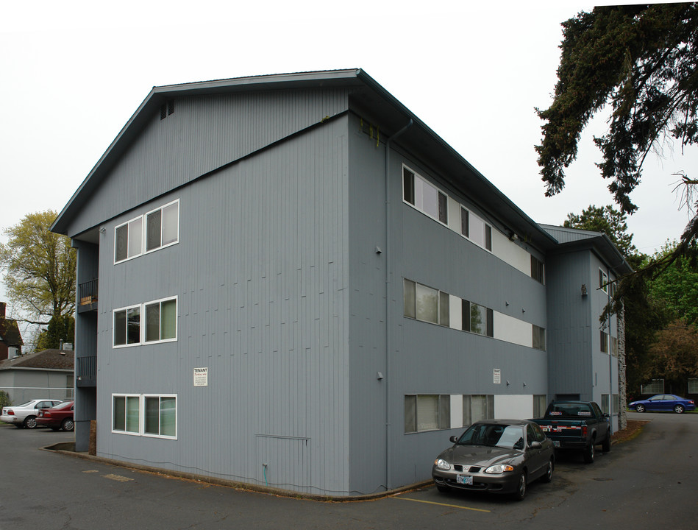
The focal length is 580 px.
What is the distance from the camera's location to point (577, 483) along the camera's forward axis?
13320mm

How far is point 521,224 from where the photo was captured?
21.5 meters

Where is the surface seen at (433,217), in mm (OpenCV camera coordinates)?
(2244, -1259, 15383)

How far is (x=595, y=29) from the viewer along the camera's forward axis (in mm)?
10164

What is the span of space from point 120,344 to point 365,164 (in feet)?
34.2

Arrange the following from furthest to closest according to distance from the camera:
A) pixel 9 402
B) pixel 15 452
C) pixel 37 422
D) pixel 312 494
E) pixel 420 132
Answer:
pixel 9 402, pixel 37 422, pixel 15 452, pixel 420 132, pixel 312 494

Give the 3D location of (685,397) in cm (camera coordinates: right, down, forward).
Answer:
(2934, 1150, 5050)

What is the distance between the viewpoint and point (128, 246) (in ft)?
60.2

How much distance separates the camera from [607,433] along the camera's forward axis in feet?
64.8

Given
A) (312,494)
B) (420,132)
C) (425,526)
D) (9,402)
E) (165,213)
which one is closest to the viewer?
(425,526)

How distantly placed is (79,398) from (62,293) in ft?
112

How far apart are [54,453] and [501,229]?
56.4 ft

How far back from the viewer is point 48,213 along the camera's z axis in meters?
51.8

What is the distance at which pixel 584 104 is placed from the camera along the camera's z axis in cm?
1008

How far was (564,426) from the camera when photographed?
17.1 meters

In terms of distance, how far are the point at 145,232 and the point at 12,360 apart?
28886 millimetres

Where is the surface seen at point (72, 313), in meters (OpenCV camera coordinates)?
(-25.10, 4.37, 52.62)

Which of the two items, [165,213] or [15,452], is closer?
[165,213]

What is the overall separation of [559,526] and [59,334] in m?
45.8

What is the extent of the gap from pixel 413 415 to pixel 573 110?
7.38 meters

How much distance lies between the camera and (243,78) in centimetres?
1383

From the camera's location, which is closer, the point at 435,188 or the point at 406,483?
the point at 406,483
